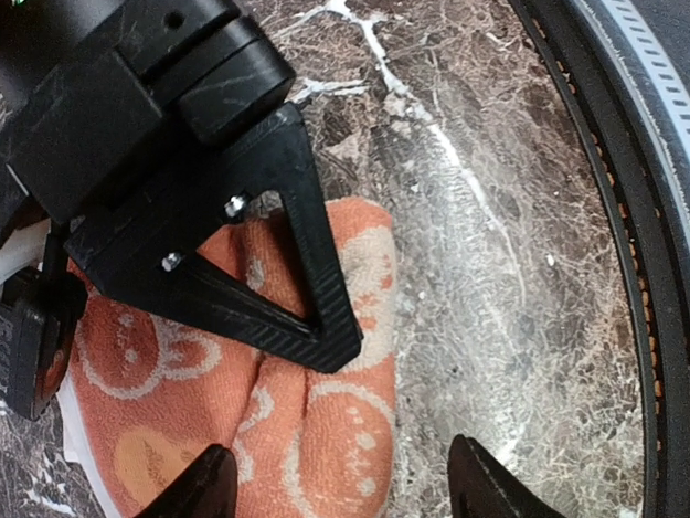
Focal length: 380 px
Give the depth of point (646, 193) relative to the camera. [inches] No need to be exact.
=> around 6 inches
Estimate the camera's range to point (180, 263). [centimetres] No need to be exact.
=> around 9 centimetres
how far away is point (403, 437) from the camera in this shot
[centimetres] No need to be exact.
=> around 14 centimetres
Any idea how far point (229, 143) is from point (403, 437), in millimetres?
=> around 128 millimetres
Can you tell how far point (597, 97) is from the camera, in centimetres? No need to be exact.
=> around 18 centimetres
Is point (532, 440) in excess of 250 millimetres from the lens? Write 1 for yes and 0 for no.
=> 0
